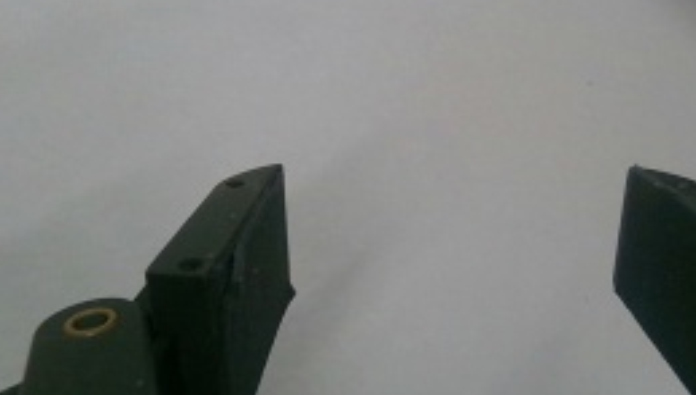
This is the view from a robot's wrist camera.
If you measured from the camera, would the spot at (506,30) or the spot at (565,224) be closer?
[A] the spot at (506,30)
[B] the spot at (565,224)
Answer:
[B]
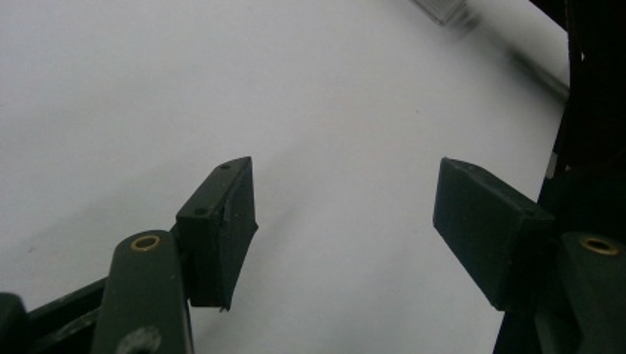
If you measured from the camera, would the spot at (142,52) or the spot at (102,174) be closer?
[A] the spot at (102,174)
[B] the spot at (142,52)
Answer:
[A]
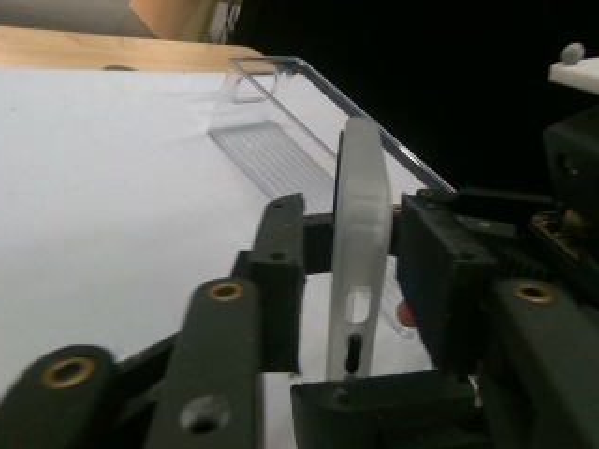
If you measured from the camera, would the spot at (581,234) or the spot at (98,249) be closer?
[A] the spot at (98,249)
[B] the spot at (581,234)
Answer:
[B]
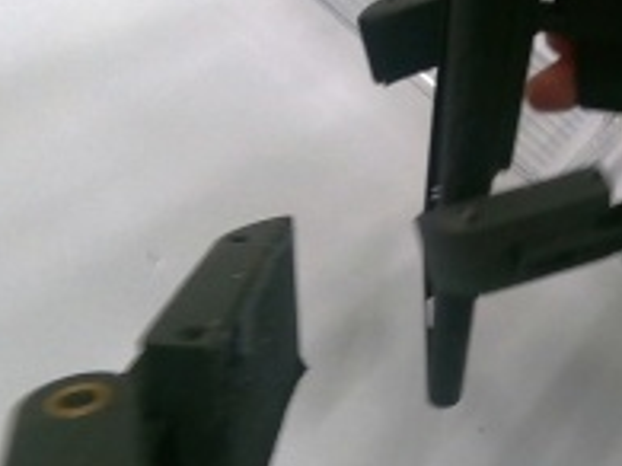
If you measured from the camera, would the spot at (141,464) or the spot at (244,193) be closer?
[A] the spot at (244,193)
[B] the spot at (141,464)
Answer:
[B]
